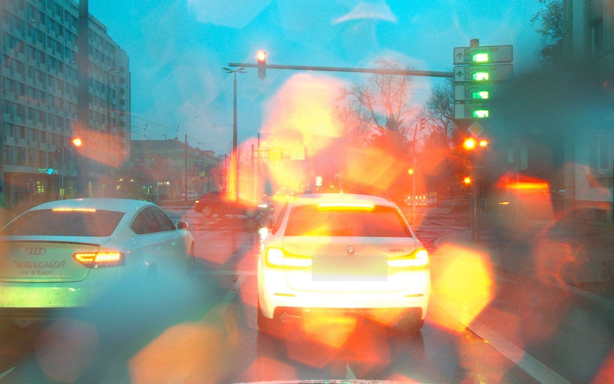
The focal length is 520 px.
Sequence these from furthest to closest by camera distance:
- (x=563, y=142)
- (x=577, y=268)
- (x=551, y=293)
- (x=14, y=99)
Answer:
(x=14, y=99) → (x=563, y=142) → (x=577, y=268) → (x=551, y=293)

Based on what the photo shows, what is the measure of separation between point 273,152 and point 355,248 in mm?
64792

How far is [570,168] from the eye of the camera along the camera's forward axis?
18416mm

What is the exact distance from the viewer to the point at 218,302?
4.98 meters

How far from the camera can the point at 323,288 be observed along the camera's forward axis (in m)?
4.86

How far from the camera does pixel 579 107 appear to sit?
1797 cm

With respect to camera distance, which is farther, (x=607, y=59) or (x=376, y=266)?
(x=607, y=59)

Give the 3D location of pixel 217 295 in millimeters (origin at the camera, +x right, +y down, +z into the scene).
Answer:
(-870, 942, 4770)

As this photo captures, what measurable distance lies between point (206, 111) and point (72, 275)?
44.6 m

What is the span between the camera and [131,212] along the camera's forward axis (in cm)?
613

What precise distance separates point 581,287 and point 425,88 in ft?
32.1

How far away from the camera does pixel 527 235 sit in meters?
16.1

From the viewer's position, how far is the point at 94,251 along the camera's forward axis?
510 cm

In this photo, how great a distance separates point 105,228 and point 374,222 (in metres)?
2.75

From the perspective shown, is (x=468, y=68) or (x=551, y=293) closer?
(x=551, y=293)

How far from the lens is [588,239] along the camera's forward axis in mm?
15213

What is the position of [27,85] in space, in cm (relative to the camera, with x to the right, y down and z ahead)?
(-3982, -1374, 7222)

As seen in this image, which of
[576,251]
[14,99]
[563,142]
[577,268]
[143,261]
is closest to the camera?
[143,261]

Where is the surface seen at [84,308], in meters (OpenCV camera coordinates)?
(-2.19, 1.10, 4.96)

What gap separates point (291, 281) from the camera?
488cm

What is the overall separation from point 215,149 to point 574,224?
35.9m

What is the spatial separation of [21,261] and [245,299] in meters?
2.18

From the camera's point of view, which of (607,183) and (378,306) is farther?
(607,183)
